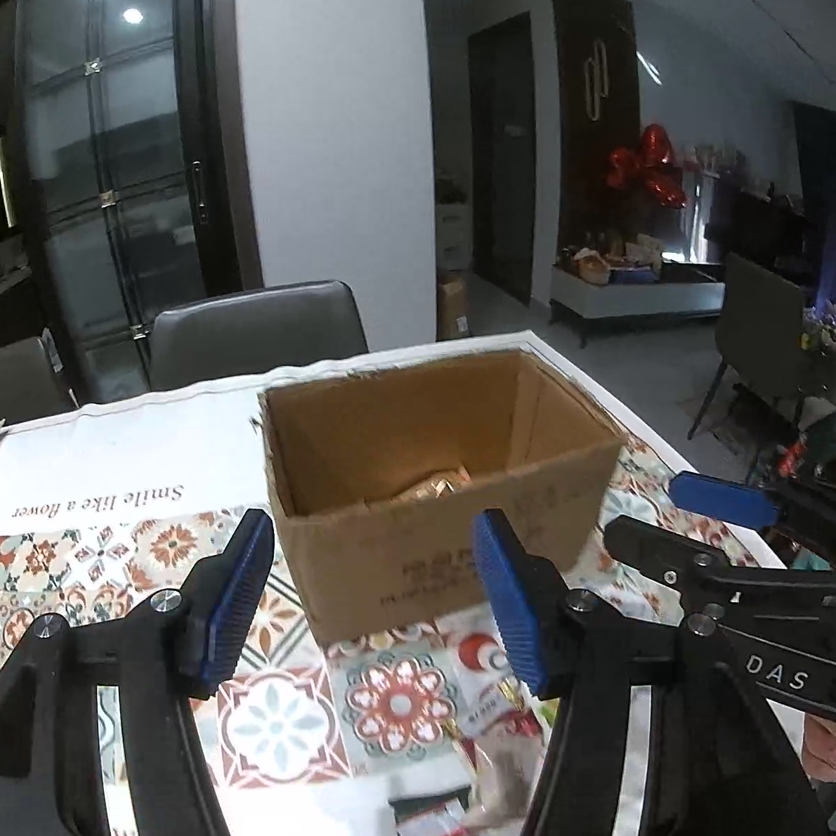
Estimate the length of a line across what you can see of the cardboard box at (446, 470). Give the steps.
Physical size ≈ 20.2 cm
Edges: (428, 363), (470, 605)
Size in pixels = √((470 − 428)² + (605 − 363)²) = 246 px
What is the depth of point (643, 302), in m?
2.219
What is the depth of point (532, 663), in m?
0.067
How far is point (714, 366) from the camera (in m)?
2.052
